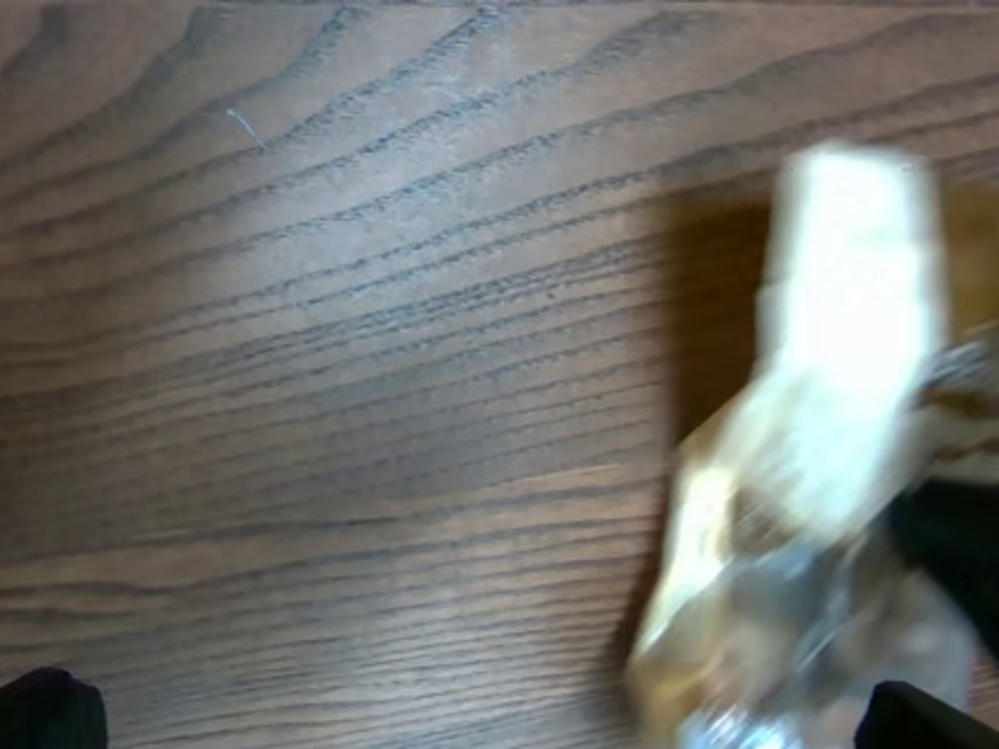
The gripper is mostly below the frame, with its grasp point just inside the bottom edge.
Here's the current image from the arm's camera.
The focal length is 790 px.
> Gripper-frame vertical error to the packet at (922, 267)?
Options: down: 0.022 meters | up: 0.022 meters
up: 0.022 meters
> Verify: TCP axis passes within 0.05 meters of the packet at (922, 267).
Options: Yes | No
No
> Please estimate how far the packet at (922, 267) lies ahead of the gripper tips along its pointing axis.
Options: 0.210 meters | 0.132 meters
0.132 meters
